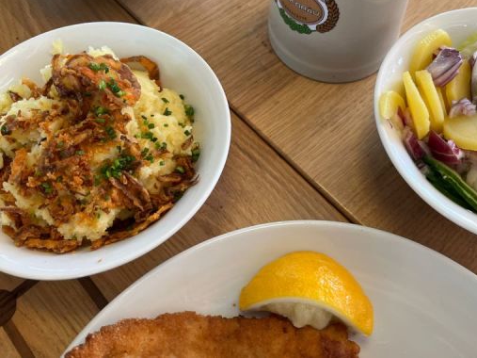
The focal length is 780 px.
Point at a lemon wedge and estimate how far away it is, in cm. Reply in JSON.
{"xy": [309, 292], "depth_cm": 41.6}
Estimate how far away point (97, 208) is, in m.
0.436
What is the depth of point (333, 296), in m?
0.420
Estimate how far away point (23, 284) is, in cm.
44.8
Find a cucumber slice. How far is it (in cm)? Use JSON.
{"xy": [456, 187], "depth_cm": 44.9}
